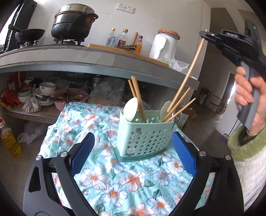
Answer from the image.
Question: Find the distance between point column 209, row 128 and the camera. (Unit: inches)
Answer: 76 inches

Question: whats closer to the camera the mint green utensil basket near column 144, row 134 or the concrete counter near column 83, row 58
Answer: The mint green utensil basket

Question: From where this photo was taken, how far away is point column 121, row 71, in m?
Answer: 0.46 meters

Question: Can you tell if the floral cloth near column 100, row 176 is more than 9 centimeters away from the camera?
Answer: Yes

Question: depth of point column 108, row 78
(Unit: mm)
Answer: 652 millimeters

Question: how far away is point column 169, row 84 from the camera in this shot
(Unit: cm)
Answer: 60 centimeters

